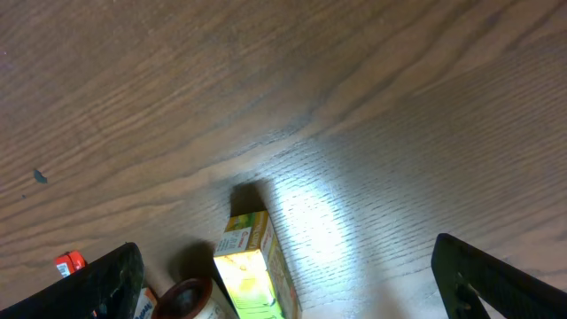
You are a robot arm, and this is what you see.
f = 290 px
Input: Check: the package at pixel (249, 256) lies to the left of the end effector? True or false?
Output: True
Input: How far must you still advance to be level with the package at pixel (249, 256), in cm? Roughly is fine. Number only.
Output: 9
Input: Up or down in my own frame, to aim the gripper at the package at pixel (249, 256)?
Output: down
